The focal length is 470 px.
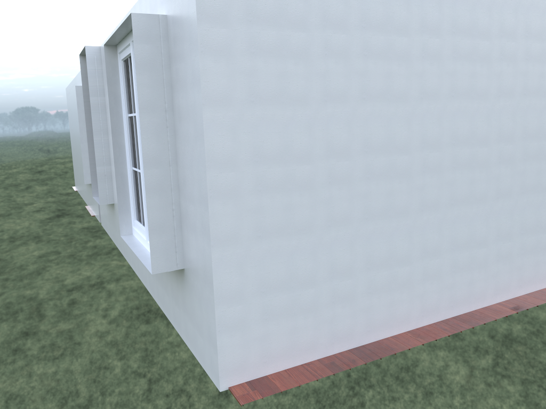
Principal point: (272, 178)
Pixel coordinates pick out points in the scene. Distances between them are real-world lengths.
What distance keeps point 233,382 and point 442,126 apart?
2631 mm

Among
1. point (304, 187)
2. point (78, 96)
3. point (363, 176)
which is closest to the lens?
point (304, 187)

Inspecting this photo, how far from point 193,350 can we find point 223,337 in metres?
0.71

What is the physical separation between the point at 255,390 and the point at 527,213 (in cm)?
314

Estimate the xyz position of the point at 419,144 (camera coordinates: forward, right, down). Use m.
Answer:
(3.90, 1.21, -0.28)

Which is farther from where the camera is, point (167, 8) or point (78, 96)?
point (78, 96)

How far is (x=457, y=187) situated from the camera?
4.15 meters

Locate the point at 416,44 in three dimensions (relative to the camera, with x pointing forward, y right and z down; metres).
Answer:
(3.78, 1.15, -1.07)

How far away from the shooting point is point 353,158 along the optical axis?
11.8ft

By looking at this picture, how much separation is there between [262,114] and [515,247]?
9.83 feet

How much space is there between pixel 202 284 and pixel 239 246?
17.5 inches

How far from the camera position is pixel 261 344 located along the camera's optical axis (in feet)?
11.1

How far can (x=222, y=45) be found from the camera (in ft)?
10.0

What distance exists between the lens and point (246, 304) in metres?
3.31

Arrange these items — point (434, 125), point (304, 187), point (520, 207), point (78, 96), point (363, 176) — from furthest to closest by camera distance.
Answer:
point (78, 96) > point (520, 207) > point (434, 125) > point (363, 176) > point (304, 187)

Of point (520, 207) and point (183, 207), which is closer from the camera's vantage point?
point (183, 207)

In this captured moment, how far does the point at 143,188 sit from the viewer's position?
14.2ft

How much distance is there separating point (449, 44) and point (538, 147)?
60.2 inches

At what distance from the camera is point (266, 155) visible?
10.8 ft

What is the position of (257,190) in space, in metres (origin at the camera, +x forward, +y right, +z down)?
(3.27, -0.11, 0.09)

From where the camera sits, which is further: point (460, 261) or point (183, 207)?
point (460, 261)

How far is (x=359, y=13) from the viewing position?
3.51 meters

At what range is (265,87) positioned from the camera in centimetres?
322
